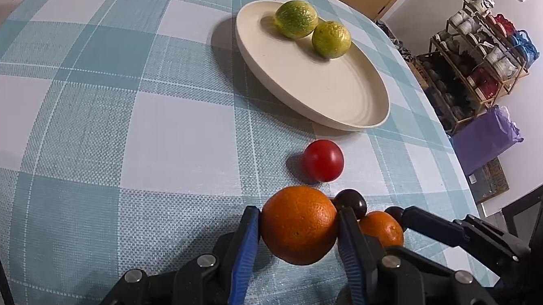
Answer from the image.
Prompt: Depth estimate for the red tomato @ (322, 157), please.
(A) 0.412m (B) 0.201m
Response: (B) 0.201m

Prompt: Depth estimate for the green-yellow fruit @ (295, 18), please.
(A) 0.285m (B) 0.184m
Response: (A) 0.285m

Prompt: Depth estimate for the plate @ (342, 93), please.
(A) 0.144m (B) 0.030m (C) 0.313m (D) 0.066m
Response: (C) 0.313m

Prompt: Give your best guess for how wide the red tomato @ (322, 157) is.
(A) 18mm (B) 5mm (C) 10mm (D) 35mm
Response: (D) 35mm

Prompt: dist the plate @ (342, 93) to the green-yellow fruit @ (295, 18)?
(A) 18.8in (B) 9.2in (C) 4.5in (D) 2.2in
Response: (C) 4.5in

